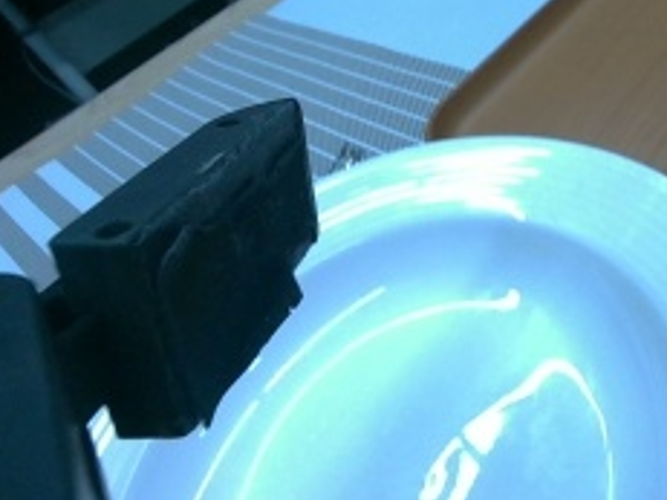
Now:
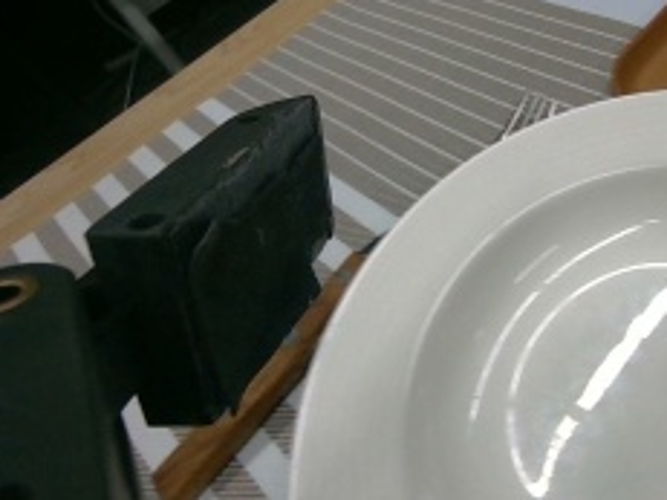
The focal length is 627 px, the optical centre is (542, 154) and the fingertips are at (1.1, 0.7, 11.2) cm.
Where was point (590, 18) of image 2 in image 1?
[431, 66]
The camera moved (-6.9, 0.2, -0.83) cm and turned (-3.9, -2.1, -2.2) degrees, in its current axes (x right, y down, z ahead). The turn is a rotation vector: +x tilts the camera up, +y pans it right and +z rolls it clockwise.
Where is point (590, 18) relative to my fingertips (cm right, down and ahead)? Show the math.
In image 1: (431, 66)
Lens distortion: small
With the camera's turn undone = (431, 66) rotated by (3.9, 2.1, 2.2) degrees = (458, 19)
Disparity in x = 458 - 590 = -132 px
Pixels from centre = 458 - 542 = -84 px
Depth = (focal length * move right - pixels from centre * move ahead) / disparity = (627 * (-6.9) - (-84) * (-0.83)) / (-132) = (-4326.3 - 69.72) / (-132) = -4396.02 / (-132) = 33.3 cm
Right of the camera = (x - centre x) * depth / focal length = (590 - 542) * 33.3 / 627 = 2.5 cm
Down from the camera = (y - centre y) * depth / focal length = (18 - 154) * 33.3 / 627 = -7.2 cm
From the fingertips = (right, down, depth) - fingertips = (2.5, -7.2, 33.3) - (1.1, 0.7, 11.2) = (1.4, -7.9, 22.1) cm
Would the fingertips close on that exact spot? no
